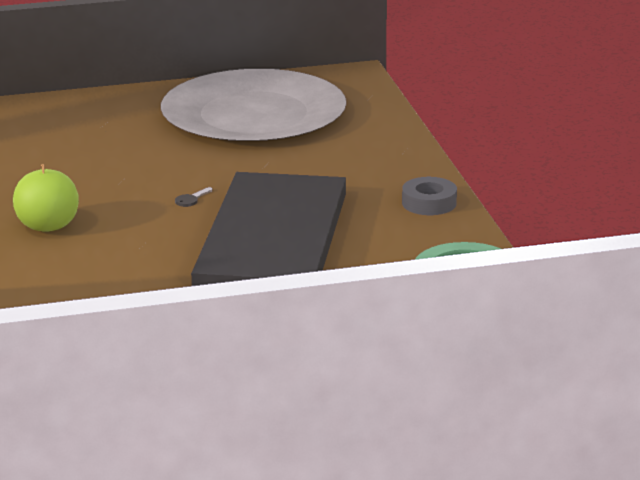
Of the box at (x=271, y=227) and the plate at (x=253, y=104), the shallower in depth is the box.
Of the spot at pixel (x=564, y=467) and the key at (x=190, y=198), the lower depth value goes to the spot at pixel (x=564, y=467).
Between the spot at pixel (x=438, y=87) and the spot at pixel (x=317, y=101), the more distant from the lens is the spot at pixel (x=438, y=87).
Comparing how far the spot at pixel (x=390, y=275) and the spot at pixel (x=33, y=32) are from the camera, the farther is the spot at pixel (x=33, y=32).
